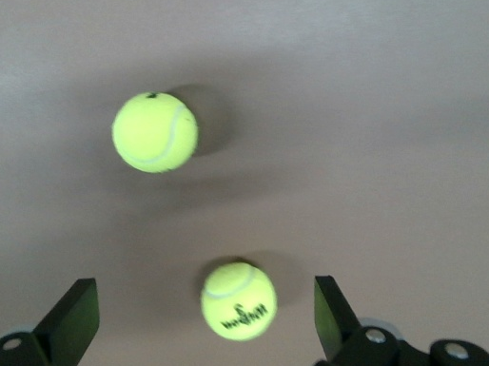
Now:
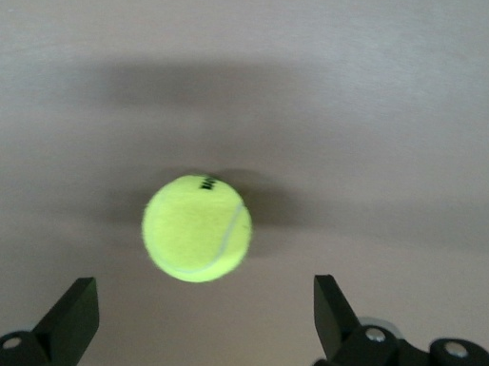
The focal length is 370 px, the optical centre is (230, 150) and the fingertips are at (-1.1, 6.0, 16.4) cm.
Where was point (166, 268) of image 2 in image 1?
[136, 165]
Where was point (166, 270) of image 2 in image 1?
[137, 166]
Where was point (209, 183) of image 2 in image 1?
[154, 94]
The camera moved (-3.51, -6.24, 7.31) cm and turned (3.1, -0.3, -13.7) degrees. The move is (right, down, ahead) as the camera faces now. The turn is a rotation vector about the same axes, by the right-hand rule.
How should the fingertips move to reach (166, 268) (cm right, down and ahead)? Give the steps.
Match in image 1: (136, 165)
Lens distortion: small
Without the rotation = (136, 165) rotated by (-3.1, 0.3, 13.7) degrees = (135, 162)
Shift in y = 162 - 268 = -106 px
Pixels from centre = 162 - 150 = 12 px
Depth = (focal length * move down - pixels from centre * move ahead) / shift = (370 * (-6.24) - 12 * 7.31) / (-106) = (-2308.8 - 87.72) / (-106) = -2396.52 / (-106) = 22.6 cm
Right of the camera = (x - centre x) * depth / focal length = (166 - 230) * 22.6 / 370 = -3.9 cm
Down from the camera = (y - centre y) * depth / focal length = (268 - 150) * 22.6 / 370 = 7.2 cm
Offset = (right, down, depth) - fingertips = (-3.9, 7.2, 22.6) - (-1.1, 6.0, 16.4) = (-2.8, 1.2, 6.2) cm
Is that point where the fingertips would close? no
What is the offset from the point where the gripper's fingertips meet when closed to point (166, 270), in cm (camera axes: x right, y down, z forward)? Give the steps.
Match in image 1: (137, 166)
Lens distortion: small
Without the rotation = (137, 166) rotated by (-3.1, 0.3, 13.7) degrees = (135, 164)
Shift in y = 164 - 270 = -106 px
Pixels from centre = 164 - 150 = 14 px
Depth = (focal length * move down - pixels from centre * move ahead) / shift = (370 * (-6.24) - 14 * 7.31) / (-106) = (-2308.8 - 102.34) / (-106) = -2411.14 / (-106) = 22.7 cm
Right of the camera = (x - centre x) * depth / focal length = (166 - 230) * 22.7 / 370 = -3.9 cm
Down from the camera = (y - centre y) * depth / focal length = (270 - 150) * 22.7 / 370 = 7.4 cm
Offset = (right, down, depth) - fingertips = (-3.9, 7.4, 22.7) - (-1.1, 6.0, 16.4) = (-2.8, 1.4, 6.3) cm
Is that point where the fingertips would close? no
